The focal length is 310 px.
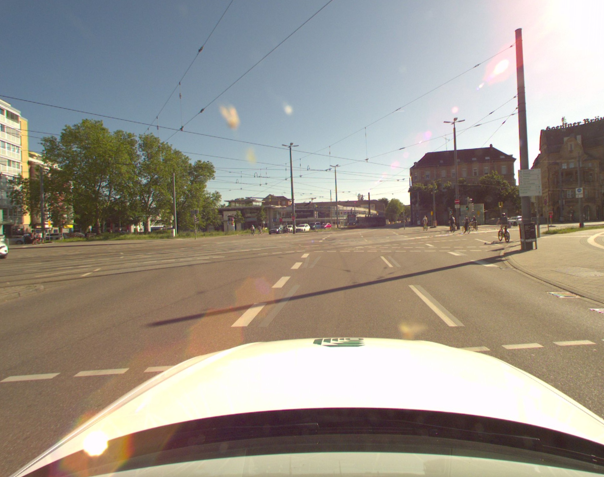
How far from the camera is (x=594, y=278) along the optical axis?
700cm

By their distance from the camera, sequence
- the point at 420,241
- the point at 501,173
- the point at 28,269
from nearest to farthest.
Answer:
1. the point at 28,269
2. the point at 420,241
3. the point at 501,173

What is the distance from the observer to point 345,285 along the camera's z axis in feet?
25.6

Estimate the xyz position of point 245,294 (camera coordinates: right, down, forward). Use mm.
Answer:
(-1229, 1252, 7283)

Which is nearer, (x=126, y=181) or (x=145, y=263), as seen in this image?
(x=145, y=263)

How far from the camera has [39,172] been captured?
5179 cm

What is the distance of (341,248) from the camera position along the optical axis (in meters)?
17.7

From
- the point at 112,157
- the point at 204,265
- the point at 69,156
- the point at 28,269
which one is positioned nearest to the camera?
the point at 204,265

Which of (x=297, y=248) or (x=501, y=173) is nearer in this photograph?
(x=297, y=248)

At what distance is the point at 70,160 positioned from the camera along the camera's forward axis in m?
52.6

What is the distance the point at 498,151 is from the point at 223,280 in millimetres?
86046

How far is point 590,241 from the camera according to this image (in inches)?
568

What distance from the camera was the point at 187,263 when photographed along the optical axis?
13.5m

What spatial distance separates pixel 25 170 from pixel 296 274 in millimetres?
74467

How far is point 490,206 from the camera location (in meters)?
65.0

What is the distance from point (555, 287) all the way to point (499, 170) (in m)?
79.5

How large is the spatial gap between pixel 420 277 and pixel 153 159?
2338 inches

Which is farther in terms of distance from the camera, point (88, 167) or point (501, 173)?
point (501, 173)

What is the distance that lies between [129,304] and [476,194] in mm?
73969

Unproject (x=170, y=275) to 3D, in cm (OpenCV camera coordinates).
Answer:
(-409, 113, 1039)

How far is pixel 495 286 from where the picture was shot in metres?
7.00

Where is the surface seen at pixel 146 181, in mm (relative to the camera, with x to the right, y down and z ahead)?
(-31481, -11766, 66811)

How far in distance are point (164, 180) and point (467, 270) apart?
197ft
